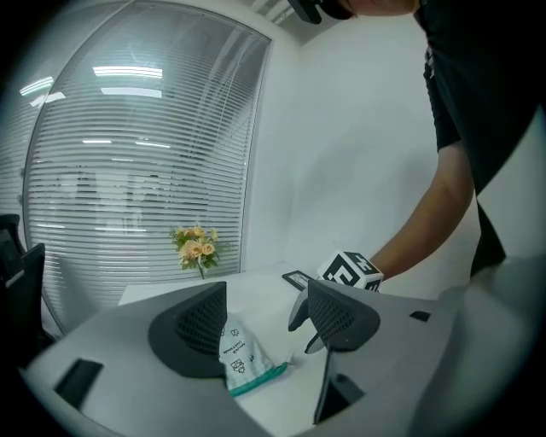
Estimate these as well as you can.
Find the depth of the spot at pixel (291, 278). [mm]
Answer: 606
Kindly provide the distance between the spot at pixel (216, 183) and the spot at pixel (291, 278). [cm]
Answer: 57.3
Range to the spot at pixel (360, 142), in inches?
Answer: 17.6
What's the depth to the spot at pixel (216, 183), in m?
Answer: 0.520
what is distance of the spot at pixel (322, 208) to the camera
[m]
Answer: 0.610
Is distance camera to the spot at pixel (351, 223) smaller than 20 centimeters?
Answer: No.
